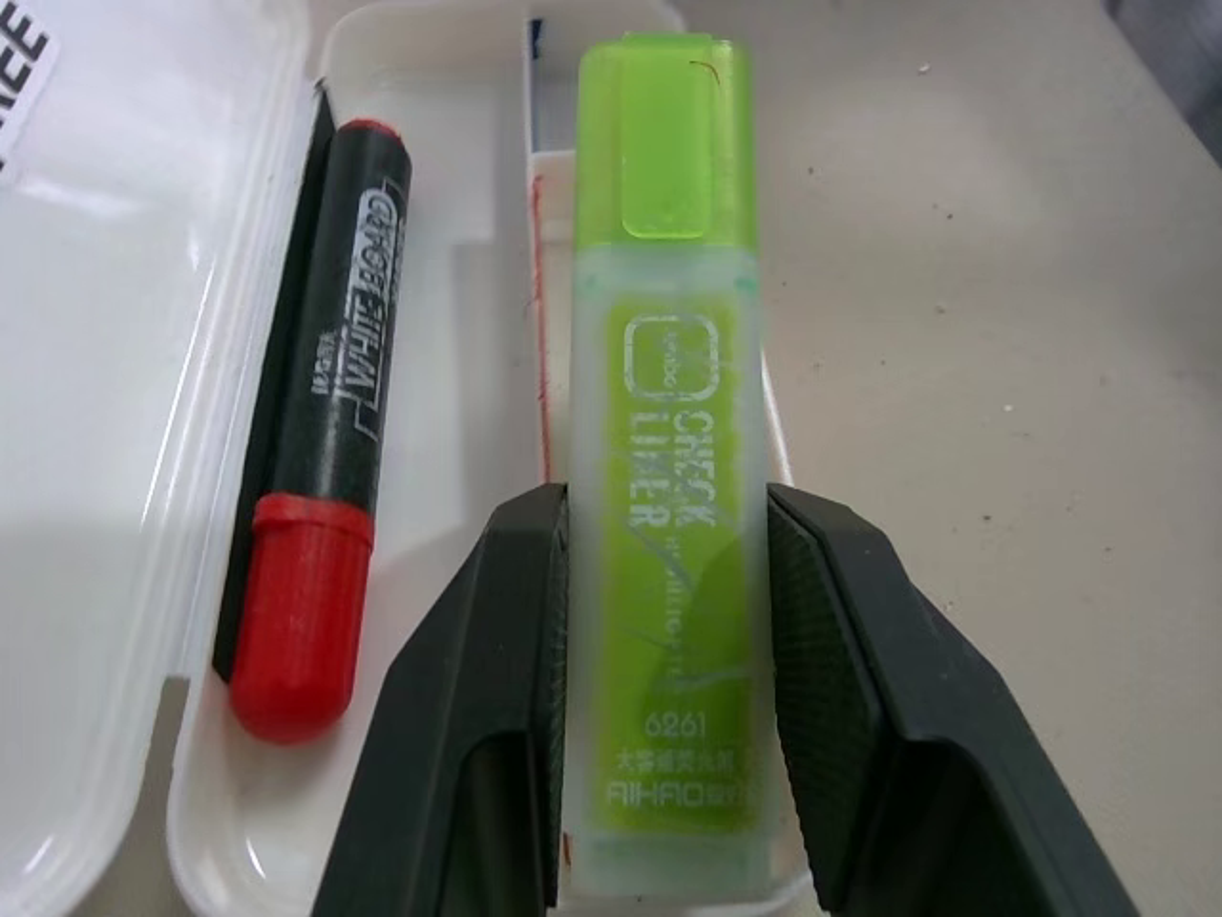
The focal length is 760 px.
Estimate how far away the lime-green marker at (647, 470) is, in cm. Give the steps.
Real size ≈ 2.3 cm
Endpoints: (568, 475), (768, 463)
Apparent size = √((768 - 568)² + (475 - 463)²) = 200 px
Depth = focal length × real size / apparent size = 760 × 2.3 / 200 = 8.7 cm
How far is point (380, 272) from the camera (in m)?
0.139
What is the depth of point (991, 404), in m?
0.139
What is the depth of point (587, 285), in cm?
9.3
